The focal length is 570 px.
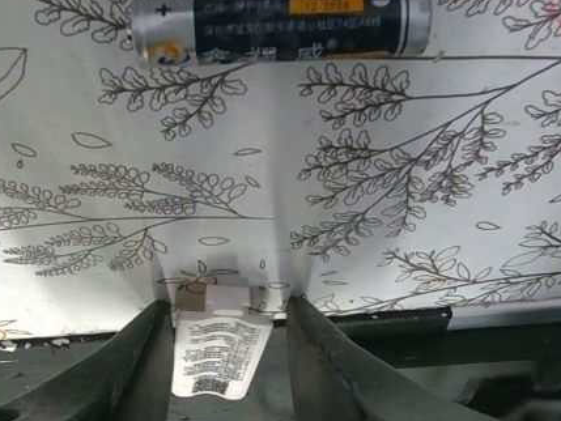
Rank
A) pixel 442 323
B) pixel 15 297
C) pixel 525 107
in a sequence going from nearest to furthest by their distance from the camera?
pixel 525 107 → pixel 15 297 → pixel 442 323

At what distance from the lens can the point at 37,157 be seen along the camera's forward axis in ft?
0.345

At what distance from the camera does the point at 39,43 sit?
0.289ft

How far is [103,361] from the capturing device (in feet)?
0.311

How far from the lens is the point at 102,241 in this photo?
124mm

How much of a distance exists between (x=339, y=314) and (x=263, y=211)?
1.86 inches

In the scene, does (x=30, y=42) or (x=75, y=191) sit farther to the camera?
(x=75, y=191)

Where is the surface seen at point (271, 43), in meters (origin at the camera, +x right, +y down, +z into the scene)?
(-0.002, -0.023, 0.081)

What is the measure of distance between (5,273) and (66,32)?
0.069 m

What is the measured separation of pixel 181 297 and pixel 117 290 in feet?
0.053

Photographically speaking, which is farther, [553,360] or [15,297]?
[553,360]

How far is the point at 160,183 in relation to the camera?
0.113m

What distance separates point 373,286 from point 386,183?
37 mm

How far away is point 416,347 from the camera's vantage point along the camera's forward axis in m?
0.161

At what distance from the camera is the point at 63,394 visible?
80mm

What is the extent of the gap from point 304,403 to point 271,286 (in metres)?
0.035

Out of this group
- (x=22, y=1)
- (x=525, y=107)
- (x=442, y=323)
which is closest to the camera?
(x=22, y=1)

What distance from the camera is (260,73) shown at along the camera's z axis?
0.314 ft

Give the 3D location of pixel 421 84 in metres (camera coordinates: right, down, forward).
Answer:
(0.024, -0.021, 0.100)

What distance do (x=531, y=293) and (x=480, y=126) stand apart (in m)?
0.064

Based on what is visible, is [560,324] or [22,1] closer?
[22,1]

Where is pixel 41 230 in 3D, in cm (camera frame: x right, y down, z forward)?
(-5.3, 0.4, 12.0)

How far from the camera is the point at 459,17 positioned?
92 mm
